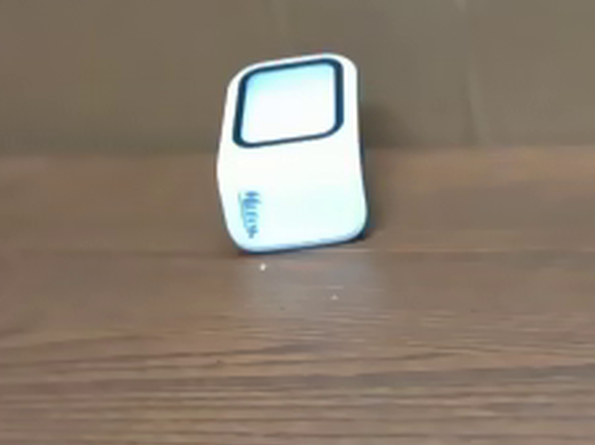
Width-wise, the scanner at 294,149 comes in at 0.089 m.
